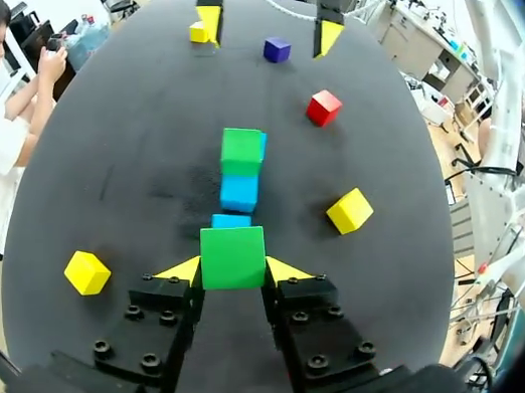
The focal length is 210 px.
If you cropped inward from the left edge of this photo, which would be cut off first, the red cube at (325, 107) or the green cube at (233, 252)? the green cube
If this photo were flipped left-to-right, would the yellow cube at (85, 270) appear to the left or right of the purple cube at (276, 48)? right
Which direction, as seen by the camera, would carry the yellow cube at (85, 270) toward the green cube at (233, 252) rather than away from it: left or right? right
